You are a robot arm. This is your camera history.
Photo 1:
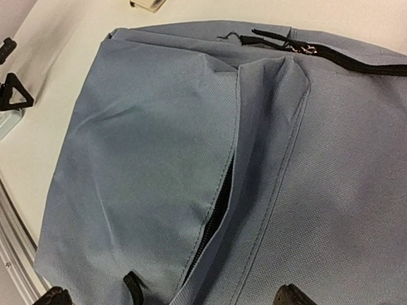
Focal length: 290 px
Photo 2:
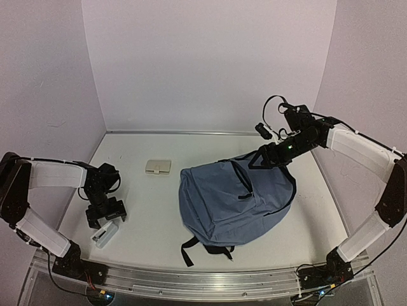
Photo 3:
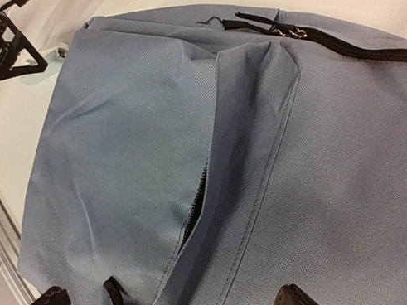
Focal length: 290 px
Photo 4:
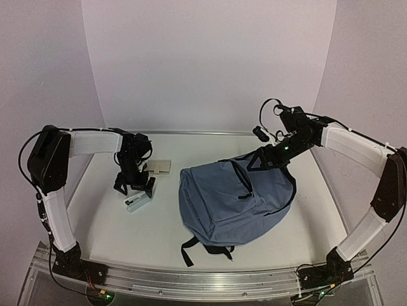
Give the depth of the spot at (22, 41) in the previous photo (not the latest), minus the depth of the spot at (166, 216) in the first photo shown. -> 92 mm
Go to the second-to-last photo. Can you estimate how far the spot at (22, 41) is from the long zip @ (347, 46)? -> 347 mm
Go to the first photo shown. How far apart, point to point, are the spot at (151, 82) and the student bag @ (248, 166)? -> 96 mm
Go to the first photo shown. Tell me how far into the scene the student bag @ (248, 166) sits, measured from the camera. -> 184 mm
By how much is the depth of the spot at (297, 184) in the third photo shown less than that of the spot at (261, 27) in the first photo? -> 99 mm
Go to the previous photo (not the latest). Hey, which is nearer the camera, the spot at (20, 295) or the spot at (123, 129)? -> the spot at (123, 129)
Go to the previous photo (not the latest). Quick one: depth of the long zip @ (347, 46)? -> 176 mm
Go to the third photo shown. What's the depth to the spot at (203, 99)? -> 167 mm
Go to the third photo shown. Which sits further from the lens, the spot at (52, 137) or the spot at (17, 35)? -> the spot at (17, 35)
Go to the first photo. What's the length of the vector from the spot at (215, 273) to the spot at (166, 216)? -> 52 mm
